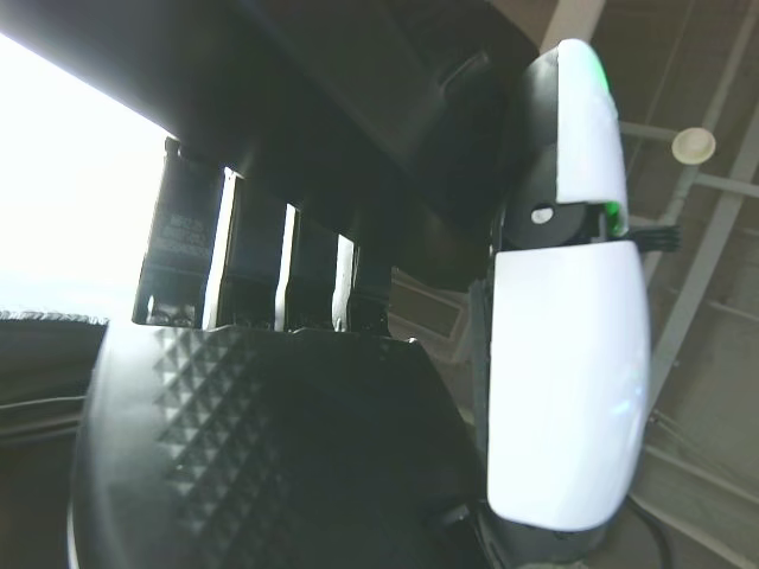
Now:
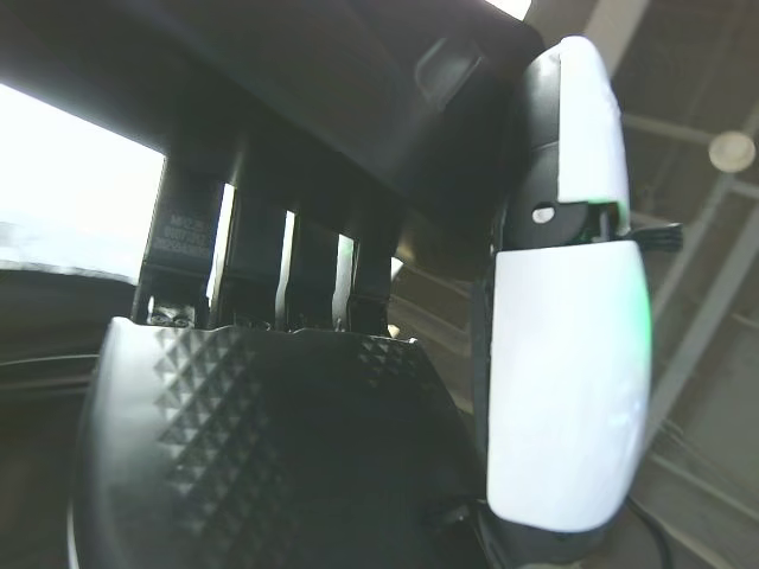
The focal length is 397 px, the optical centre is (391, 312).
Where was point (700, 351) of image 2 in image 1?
[681, 340]
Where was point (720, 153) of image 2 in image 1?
[682, 148]
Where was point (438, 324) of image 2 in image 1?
[423, 332]
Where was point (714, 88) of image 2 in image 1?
[671, 85]
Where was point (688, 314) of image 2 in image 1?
[666, 305]
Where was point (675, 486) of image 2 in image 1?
[669, 475]
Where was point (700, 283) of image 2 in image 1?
[675, 274]
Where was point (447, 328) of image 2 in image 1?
[433, 336]
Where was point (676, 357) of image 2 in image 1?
[658, 348]
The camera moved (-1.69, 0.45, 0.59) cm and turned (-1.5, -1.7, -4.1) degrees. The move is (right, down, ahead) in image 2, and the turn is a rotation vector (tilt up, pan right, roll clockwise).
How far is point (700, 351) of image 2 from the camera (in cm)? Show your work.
Match in image 1: (681, 340)
Lens distortion: small
Without the rotation = (681, 340) rotated by (1.5, 1.7, 4.1) degrees = (696, 352)
Disparity in x = 696 − 700 = -4 px, too small to triangulate
Estimated depth ≈ 173.0 cm
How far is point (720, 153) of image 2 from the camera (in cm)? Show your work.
Match in image 1: (682, 148)
Lens distortion: too large to triangulate
Estimated depth ≈ 148.6 cm
